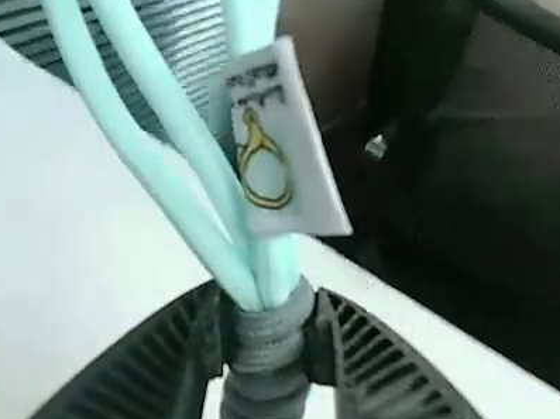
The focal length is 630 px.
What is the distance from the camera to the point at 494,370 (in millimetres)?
496

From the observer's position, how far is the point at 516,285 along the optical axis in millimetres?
770

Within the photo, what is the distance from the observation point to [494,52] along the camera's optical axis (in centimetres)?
66.2

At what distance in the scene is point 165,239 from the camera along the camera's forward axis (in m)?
0.532

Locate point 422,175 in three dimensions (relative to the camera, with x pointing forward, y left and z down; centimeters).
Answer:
(79.8, -18.0, -4.3)

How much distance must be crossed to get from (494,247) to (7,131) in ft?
1.834

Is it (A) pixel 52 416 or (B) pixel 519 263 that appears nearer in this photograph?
(A) pixel 52 416

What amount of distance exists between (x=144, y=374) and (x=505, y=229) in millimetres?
726

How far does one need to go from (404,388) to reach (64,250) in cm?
44.6

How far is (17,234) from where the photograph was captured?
1.661 feet

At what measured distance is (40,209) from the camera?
1.739ft

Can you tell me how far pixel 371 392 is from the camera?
0.324 ft

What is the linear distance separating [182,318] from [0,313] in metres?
0.384

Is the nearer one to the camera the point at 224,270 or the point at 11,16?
the point at 224,270

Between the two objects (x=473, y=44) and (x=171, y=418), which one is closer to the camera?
(x=171, y=418)

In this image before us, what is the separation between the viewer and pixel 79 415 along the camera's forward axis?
94mm

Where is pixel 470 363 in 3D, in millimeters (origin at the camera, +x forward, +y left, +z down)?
(496, -148, 120)
